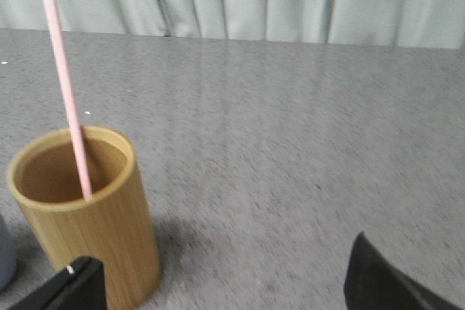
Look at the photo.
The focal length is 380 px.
Input: The pale pink chopstick — how much sideways and how much up or down to line up? (Unit: centimetres)
Output: 10 left, then 0 up
Input: How far is the bamboo cylinder from the end of the gripper fingers? (Unit: centimetres) Leave out the unit.
Output: 15
